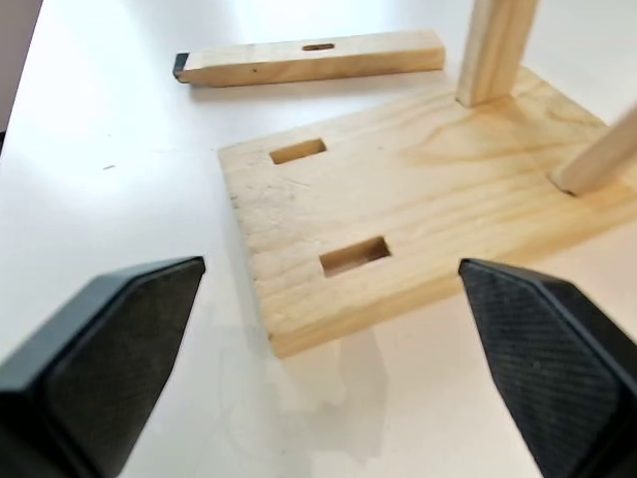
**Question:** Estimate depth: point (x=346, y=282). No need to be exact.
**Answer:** 14 cm

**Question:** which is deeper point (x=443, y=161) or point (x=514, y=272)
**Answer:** Point (x=443, y=161)

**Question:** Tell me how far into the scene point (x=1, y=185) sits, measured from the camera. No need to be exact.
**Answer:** 23 cm

